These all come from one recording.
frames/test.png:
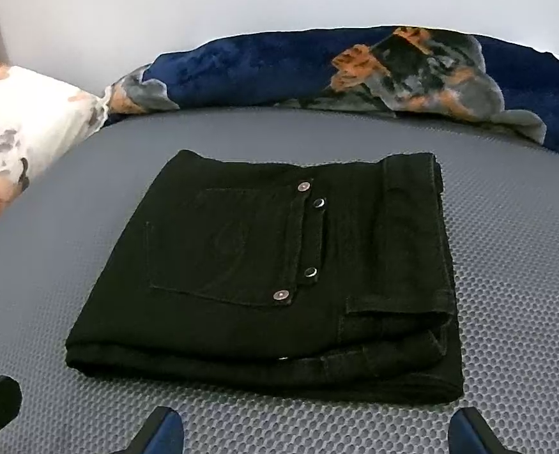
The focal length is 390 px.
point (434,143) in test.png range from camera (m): 0.44
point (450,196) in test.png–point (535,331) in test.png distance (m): 0.16
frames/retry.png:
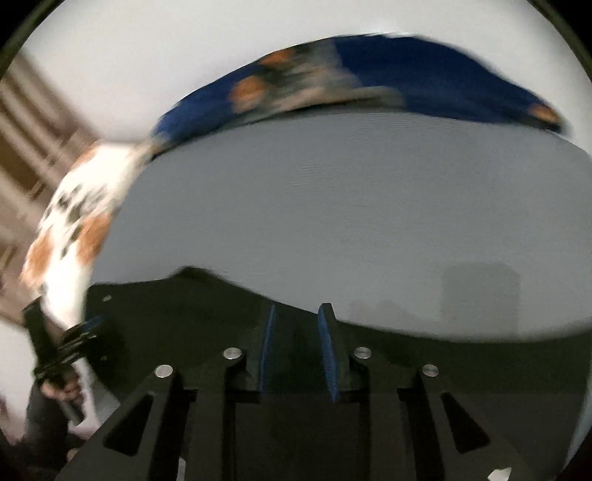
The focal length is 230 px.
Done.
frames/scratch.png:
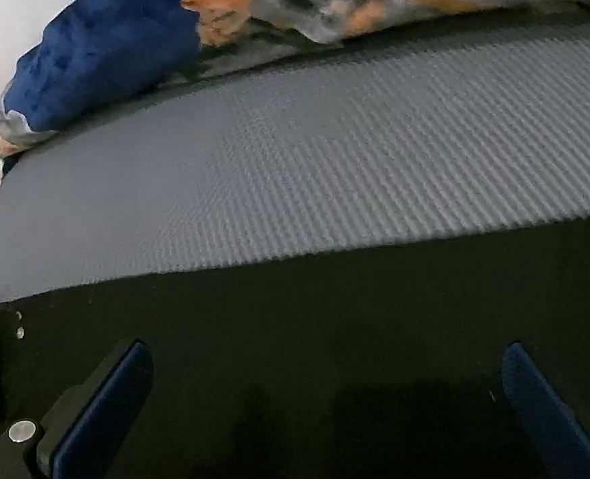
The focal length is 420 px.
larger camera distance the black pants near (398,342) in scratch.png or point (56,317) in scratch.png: point (56,317) in scratch.png
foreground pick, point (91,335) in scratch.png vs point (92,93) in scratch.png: point (91,335) in scratch.png
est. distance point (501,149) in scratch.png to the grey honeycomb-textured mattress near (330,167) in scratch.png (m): 0.09
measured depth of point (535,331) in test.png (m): 0.22
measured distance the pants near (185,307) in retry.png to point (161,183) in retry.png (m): 0.35
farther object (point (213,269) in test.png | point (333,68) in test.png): point (333,68) in test.png
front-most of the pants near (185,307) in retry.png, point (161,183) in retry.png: pants near (185,307) in retry.png
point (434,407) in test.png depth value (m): 0.19
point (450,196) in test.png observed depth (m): 0.35
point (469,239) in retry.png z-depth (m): 0.18
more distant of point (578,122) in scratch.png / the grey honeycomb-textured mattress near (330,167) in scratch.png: grey honeycomb-textured mattress near (330,167) in scratch.png
